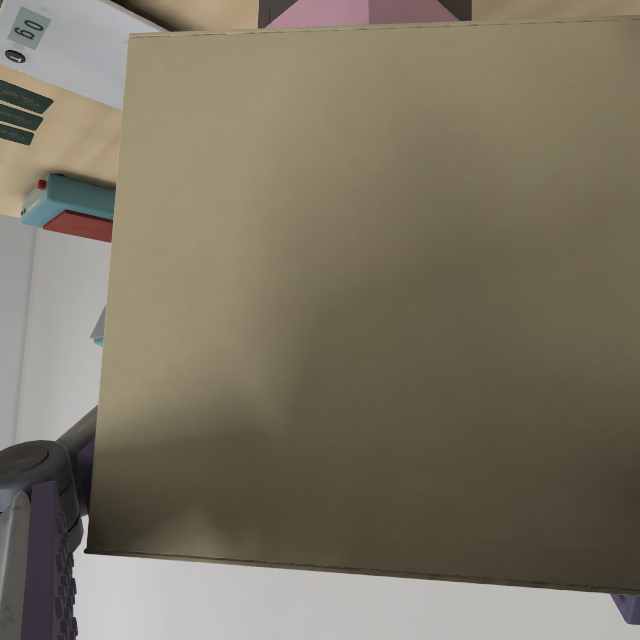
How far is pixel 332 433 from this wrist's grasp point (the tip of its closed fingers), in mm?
42

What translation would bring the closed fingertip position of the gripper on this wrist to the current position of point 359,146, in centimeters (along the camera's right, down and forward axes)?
(-0.4, -5.5, -3.6)

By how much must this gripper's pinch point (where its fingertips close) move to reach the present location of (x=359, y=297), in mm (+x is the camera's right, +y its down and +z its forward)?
(-4, -27, -39)

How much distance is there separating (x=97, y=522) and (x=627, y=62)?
0.126m

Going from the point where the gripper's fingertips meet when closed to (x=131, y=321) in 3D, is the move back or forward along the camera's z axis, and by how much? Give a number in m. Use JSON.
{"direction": "back", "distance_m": 0.035}

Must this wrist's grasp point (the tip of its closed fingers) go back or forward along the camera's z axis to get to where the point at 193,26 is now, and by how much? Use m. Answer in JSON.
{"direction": "forward", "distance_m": 0.351}

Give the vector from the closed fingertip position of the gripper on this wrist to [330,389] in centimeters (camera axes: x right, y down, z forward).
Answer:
(-1.0, -1.1, -4.0)

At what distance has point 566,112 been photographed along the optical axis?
8.9 centimetres

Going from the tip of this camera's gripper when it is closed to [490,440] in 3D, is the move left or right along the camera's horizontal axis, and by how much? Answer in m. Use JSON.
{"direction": "right", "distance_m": 0.017}

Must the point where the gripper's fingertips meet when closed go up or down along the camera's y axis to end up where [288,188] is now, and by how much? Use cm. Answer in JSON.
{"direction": "up", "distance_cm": 4.7}

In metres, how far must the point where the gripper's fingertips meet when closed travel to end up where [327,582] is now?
0.818

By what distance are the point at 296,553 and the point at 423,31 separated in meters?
0.097

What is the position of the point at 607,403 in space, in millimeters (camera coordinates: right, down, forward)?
(48, 14, 83)

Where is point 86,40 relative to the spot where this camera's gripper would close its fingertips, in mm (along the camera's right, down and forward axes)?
(-235, -290, 349)

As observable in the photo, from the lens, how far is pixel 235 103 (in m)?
0.096

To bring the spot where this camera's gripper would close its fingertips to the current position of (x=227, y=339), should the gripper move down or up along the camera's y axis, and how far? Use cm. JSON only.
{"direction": "up", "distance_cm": 1.9}

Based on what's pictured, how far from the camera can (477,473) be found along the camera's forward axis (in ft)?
0.275

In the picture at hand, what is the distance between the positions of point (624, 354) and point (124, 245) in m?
0.091

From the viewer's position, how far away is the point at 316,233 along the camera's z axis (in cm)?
9.1

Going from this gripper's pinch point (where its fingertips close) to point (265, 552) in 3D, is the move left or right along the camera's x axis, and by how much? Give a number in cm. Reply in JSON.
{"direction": "left", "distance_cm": 2.1}
